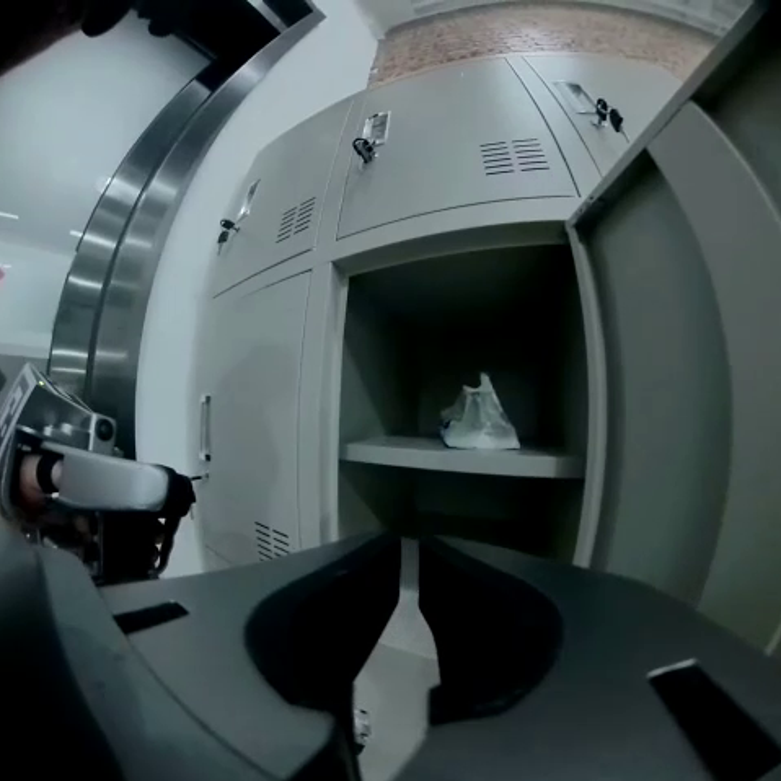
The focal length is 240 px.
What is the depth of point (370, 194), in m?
0.234
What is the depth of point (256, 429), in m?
0.281
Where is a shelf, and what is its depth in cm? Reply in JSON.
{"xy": [458, 462], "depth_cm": 24.6}
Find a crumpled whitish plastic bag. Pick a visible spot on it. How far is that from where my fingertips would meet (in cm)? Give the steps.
Where the fingertips would meet: pixel (400, 529), depth ≈ 10.7 cm
Crumpled whitish plastic bag: pixel (480, 418), depth ≈ 28.3 cm
Forward = object depth - fingertip depth = 28.3 - 10.7 = 17.6 cm
Right of the fingertips ≈ 8.3 cm
Down from the fingertips ≈ -4.9 cm
Distance = sqrt(forward^2 + right^2 + down^2) = sqrt(17.6^2 + 8.3^2 + (-4.9)^2) = 20.1 cm
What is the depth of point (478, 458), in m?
0.241
